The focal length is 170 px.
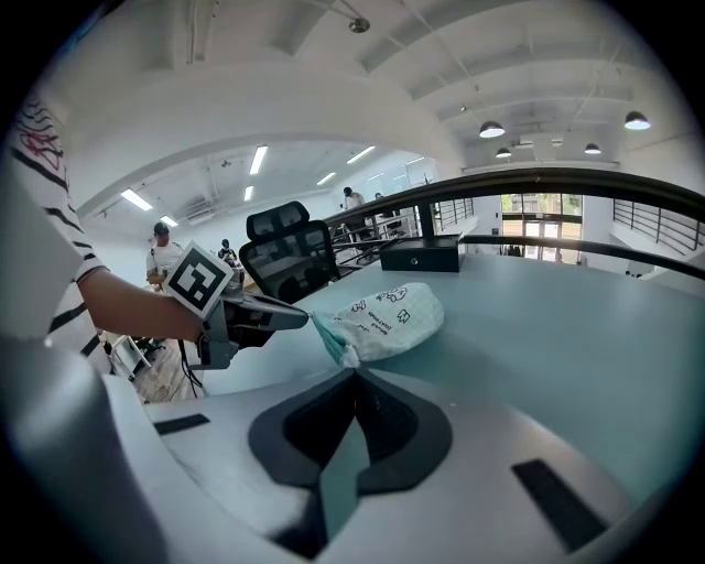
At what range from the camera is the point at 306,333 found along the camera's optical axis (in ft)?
1.123

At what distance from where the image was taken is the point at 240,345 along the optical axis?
0.214 metres

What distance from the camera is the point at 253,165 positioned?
2797mm

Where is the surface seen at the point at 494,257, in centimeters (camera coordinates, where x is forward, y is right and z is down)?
(42.5, 42.9, -8.9)

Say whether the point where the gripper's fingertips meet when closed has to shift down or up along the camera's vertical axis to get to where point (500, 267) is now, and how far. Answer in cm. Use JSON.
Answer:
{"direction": "up", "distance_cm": 10.3}

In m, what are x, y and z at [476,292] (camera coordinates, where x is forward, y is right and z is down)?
(0.306, 0.254, 0.014)

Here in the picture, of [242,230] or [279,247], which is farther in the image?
[242,230]

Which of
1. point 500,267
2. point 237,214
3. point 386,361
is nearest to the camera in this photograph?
point 386,361

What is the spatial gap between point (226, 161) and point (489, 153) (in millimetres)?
7421

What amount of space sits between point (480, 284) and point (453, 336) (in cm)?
18.2

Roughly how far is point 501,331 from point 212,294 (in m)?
0.393

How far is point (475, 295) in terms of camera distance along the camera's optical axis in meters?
0.298

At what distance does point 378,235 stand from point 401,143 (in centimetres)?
217.8

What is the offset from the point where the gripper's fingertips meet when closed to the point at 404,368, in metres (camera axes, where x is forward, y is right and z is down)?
(0.097, 0.073, 0.057)

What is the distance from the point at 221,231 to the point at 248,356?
562.3cm

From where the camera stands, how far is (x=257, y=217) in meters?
0.799

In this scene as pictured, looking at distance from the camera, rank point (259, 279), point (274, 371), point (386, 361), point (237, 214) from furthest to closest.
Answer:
point (237, 214) > point (259, 279) > point (274, 371) > point (386, 361)

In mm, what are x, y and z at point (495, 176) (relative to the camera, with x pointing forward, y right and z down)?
(386, 452, -353)

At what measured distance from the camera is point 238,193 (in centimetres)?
403.4

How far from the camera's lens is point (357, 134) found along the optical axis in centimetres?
211.9

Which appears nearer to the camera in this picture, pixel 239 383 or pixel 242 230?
pixel 239 383

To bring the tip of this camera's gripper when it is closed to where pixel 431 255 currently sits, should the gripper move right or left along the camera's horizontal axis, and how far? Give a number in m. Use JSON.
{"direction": "right", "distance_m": 0.215}

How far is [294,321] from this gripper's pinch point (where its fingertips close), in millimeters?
149

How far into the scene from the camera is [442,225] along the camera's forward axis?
4.265 m

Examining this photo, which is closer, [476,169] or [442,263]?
[442,263]

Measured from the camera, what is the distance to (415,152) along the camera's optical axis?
122.72 inches

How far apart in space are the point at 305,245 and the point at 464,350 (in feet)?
2.995
